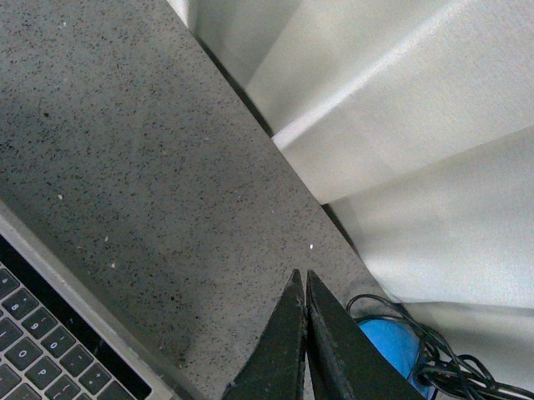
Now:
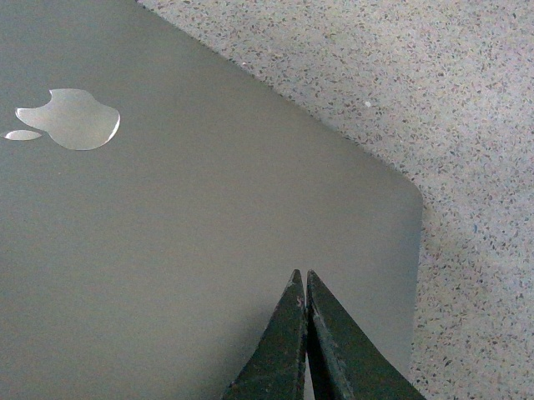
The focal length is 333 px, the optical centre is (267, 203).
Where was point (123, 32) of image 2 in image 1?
out of view
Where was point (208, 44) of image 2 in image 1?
[54, 224]
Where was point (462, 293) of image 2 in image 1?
out of view
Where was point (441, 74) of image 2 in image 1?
[239, 284]
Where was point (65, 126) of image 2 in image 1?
out of view
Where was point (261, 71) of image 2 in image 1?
[92, 256]
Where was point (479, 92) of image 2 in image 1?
[263, 303]
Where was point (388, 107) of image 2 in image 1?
[187, 305]
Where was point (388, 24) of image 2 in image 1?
[212, 236]
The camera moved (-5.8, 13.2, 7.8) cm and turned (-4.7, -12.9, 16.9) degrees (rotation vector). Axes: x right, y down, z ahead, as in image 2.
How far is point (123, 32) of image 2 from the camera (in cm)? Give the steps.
Match in image 1: out of view, so can't triangulate
Depth by eye ≈ 19.3 cm
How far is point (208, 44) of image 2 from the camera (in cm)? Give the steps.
Match in image 1: (54, 224)
Lens distortion: small
Without the rotation = (54, 224) rotated by (4.7, 12.9, -16.9) degrees = (157, 240)
Parallax in y = 240 - 44 = 196 px
Pixels from centre = 240 - 203 = 37 px
Depth = (focal length * move down - pixels from centre * move ahead) / parallax = (333 * 13.2 - 37 * 7.8) / 196 = (4395.6 - 288.6) / 196 = 4107 / 196 = 21.0 cm
